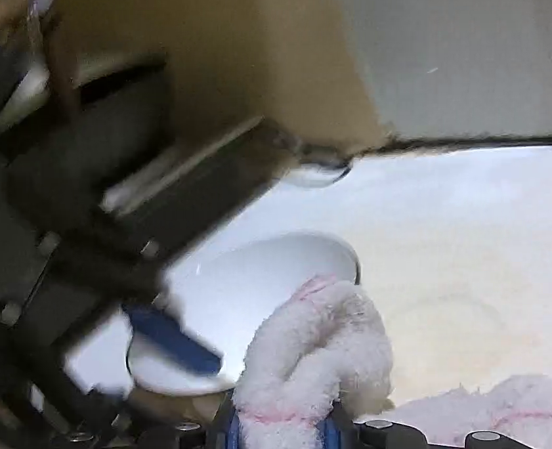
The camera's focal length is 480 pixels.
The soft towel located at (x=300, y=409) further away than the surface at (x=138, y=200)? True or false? False.
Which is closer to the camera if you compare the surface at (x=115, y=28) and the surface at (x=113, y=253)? surface at (x=113, y=253)
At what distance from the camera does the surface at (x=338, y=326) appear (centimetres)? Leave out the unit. 13.7
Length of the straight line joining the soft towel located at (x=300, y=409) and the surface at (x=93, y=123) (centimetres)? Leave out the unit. 34.7
